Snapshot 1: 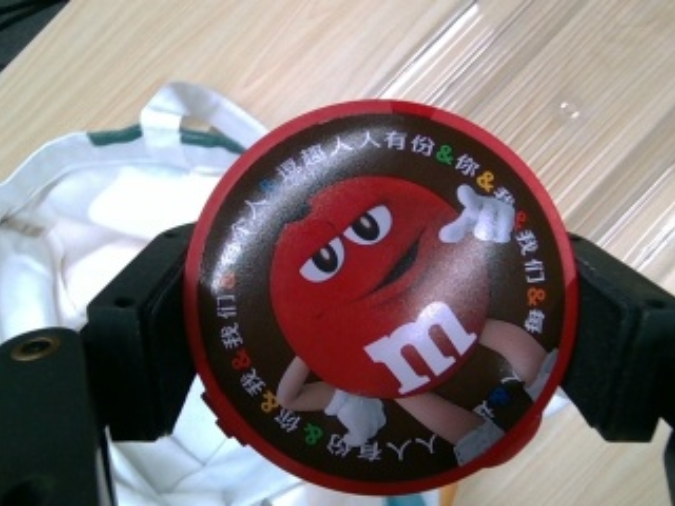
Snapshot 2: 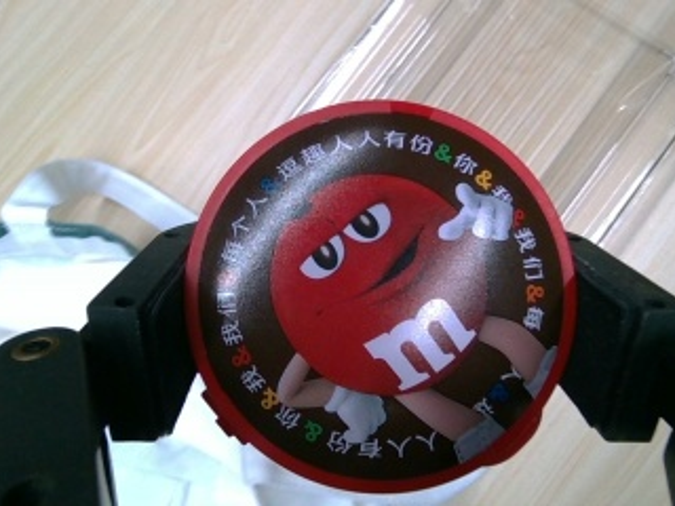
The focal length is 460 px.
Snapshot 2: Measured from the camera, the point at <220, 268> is 7.1 centimetres away.
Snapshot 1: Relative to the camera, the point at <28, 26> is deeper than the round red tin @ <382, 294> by 99.3 centimetres.
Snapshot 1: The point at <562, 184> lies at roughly 30.8 centimetres from the camera.
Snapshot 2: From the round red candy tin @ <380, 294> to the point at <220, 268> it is 2.5 centimetres.
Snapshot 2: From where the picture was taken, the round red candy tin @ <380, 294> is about 6.8 centimetres away.
